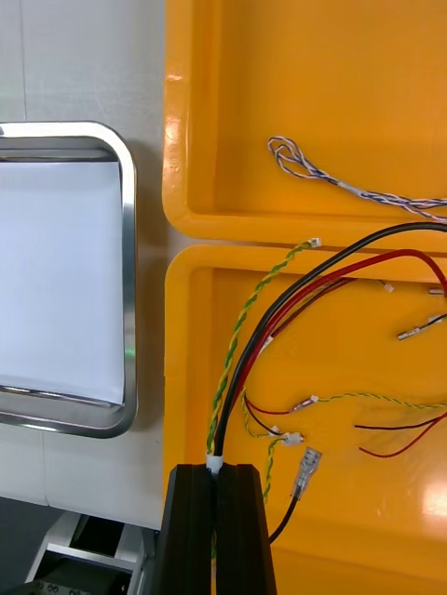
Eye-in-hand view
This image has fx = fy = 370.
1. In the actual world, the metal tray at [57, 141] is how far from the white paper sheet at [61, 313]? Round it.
15 cm
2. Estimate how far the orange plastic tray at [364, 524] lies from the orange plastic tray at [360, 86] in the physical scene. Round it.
36 cm
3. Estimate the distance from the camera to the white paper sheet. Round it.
33 cm
